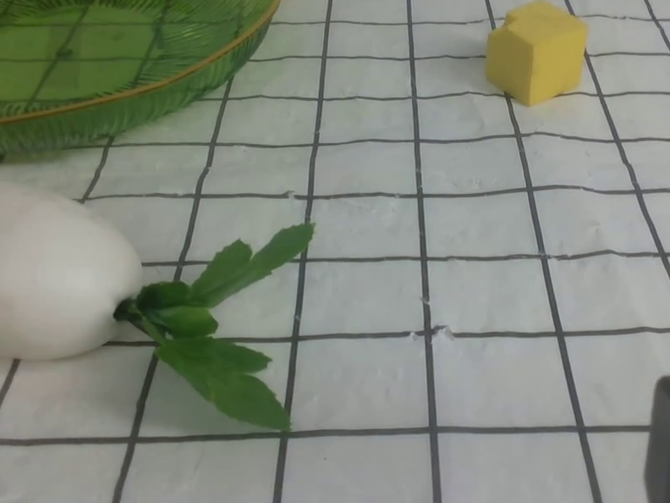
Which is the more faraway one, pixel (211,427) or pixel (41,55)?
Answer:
pixel (41,55)
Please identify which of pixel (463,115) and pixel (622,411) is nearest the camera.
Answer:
pixel (622,411)
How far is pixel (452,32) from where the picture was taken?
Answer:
449 mm
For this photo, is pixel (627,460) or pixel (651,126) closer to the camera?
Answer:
pixel (627,460)
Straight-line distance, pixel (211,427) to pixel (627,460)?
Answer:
138 mm
